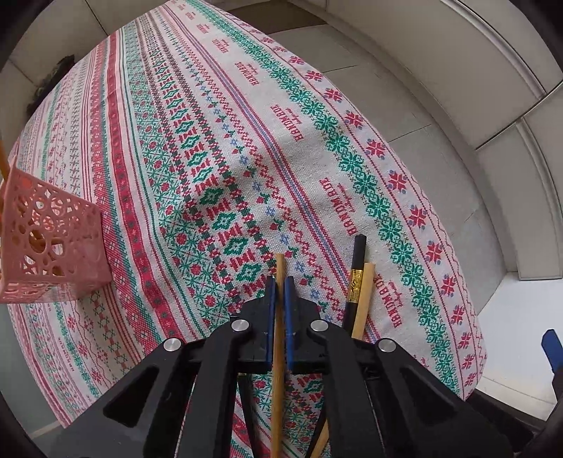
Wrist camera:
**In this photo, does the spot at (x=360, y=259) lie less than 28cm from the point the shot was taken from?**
Yes.

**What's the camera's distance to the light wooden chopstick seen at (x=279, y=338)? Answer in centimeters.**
About 11.9cm.

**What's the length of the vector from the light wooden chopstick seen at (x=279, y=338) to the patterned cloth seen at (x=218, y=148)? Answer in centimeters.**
About 13.0cm.

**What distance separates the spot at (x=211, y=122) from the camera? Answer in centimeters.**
About 14.4cm.

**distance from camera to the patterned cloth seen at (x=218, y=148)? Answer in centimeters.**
About 13.8cm.

